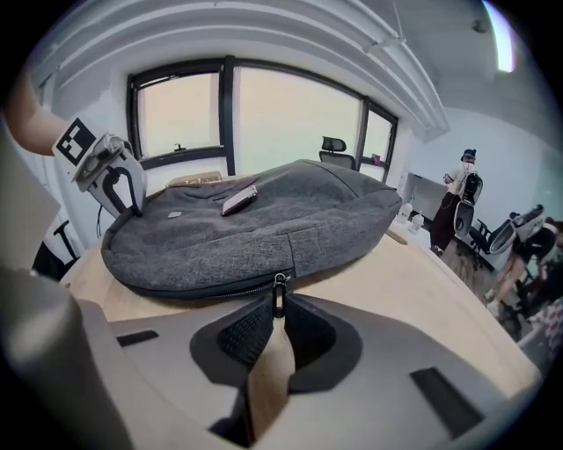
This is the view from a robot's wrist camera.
1. Tell me how far into the scene pixel (x=277, y=128) sits, measured from the camera. [cm]
112.3
2. Under 30 cm from the camera, pixel (x=397, y=298)?
yes
3. In this picture, how far from the camera is pixel (x=218, y=150)? [cm]
103.5
4. What depth does the camera see pixel (x=233, y=322) at? [cm]
6.0
5. I wonder if pixel (x=274, y=163) is further away from the camera than pixel (x=268, y=264).
yes
6. distance camera pixel (x=212, y=291)
[cm]
9.0
